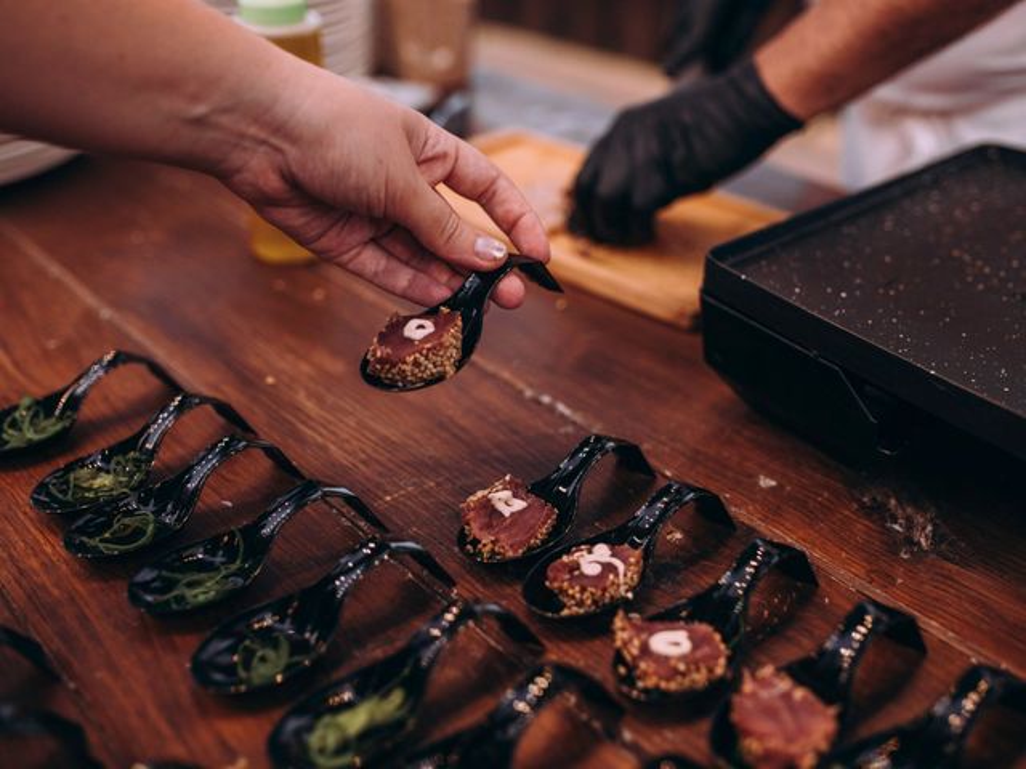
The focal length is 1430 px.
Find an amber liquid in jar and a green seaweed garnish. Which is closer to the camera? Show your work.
Amber liquid in jar: at (258, 226), depth ≈ 92.9 cm
Green seaweed garnish: at (101, 479), depth ≈ 71.3 cm
Comparison: 71.3 < 92.9
Answer: green seaweed garnish
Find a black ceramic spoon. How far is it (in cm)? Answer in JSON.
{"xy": [292, 627], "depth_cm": 63.7}
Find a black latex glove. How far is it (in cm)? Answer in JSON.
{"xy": [674, 152], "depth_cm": 91.7}
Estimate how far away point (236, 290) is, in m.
0.901
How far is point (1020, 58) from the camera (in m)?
1.043
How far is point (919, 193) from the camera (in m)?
0.828
